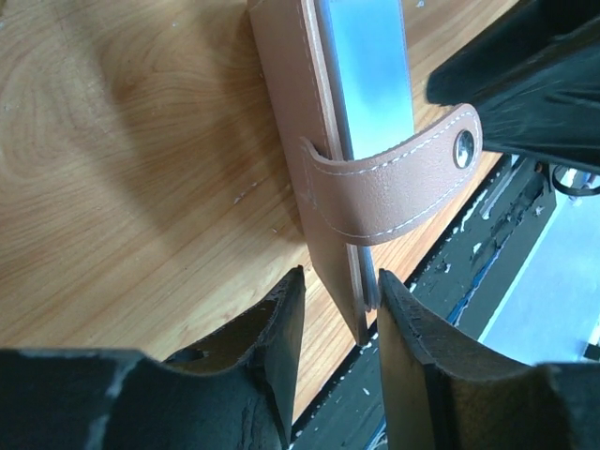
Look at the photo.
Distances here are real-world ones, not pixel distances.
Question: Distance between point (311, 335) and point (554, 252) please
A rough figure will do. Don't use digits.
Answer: thirty-seven centimetres

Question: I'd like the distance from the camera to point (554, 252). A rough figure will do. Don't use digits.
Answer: forty-four centimetres

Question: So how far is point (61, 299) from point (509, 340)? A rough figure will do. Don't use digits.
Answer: forty centimetres

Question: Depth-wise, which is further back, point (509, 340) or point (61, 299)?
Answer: point (509, 340)

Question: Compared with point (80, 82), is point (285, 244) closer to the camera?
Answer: no

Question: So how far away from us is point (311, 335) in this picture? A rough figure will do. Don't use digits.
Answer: twenty-one centimetres

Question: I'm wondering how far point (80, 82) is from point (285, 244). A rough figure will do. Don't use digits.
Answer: ten centimetres

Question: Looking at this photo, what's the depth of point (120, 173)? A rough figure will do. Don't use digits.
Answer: fourteen centimetres

